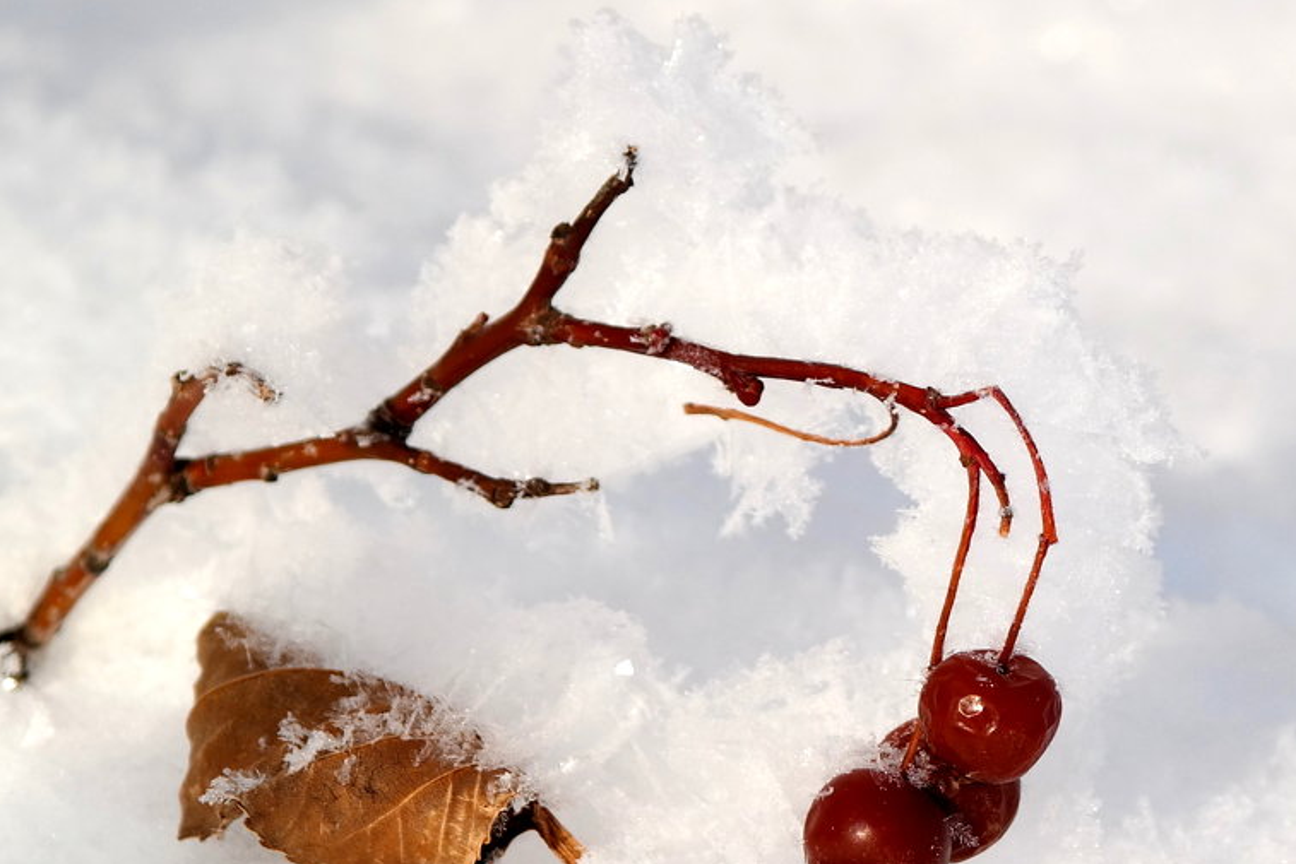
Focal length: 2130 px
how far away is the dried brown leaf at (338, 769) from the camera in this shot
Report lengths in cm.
Close to 17 centimetres.
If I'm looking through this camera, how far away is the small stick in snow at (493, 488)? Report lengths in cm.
The camera is 16 centimetres from the small stick in snow at (493, 488).
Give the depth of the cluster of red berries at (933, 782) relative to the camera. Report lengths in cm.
That's 16 centimetres.
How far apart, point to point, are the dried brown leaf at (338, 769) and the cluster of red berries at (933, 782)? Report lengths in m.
Approximately 0.05 metres.
